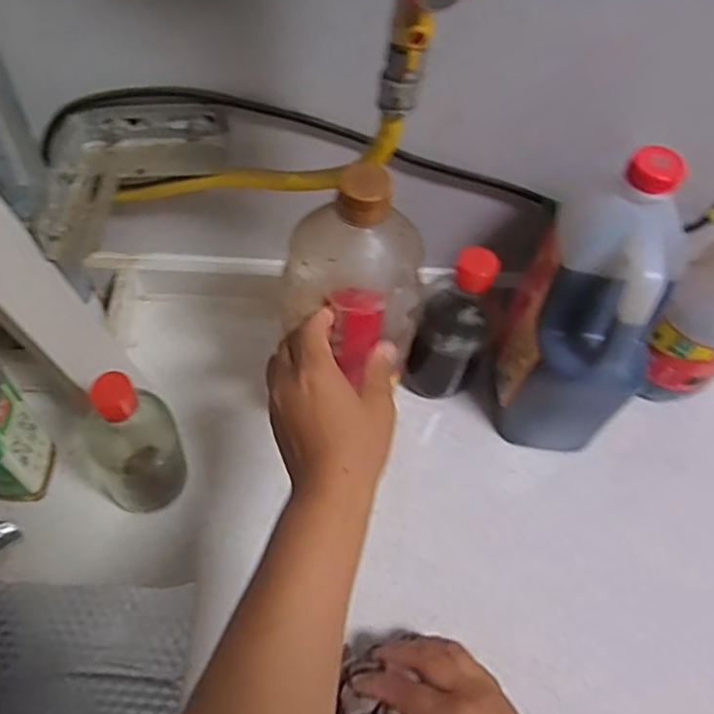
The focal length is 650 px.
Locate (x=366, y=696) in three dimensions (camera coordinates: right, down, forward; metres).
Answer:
(0.001, 0.236, 0.478)

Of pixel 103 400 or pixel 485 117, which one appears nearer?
pixel 103 400

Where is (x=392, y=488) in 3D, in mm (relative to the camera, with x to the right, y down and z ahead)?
(26, 119, 620)

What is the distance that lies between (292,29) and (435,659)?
472 mm

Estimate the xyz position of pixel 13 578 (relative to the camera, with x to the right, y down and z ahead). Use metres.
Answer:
(-0.302, 0.193, 0.534)

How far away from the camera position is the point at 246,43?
489 millimetres

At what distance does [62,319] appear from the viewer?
19.23 inches

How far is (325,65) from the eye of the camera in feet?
1.601

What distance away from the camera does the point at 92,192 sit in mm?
500

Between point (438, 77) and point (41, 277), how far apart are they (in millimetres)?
419

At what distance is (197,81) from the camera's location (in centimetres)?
51.6

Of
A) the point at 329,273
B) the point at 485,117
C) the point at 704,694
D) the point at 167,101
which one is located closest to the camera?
the point at 329,273

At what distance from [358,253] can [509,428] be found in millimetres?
292

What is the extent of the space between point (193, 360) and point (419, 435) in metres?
0.240

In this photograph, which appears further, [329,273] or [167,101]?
[167,101]

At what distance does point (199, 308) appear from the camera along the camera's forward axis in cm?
69.7

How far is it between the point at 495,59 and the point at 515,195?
13.1 centimetres

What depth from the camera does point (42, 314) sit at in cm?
46.4

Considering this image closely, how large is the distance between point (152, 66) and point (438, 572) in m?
0.495

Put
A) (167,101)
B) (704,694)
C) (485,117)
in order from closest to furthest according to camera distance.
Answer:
(167,101), (704,694), (485,117)

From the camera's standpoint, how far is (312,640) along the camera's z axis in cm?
34.2

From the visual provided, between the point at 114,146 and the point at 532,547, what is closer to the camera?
the point at 114,146

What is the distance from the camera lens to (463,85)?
0.632 metres
